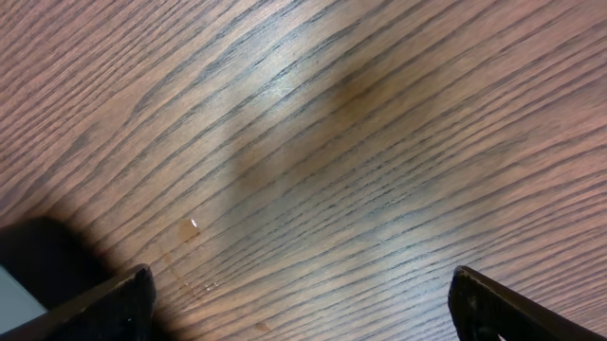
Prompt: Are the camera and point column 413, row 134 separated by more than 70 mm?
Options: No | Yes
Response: Yes

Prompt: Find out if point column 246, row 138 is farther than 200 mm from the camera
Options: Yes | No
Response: No

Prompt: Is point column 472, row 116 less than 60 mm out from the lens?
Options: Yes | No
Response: No

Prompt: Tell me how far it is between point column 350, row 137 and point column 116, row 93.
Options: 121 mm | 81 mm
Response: 121 mm

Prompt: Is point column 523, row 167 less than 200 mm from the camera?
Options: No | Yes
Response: Yes

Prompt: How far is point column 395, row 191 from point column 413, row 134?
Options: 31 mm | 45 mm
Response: 31 mm

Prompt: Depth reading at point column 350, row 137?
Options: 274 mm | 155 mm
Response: 155 mm

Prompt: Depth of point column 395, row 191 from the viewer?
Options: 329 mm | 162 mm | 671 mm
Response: 162 mm

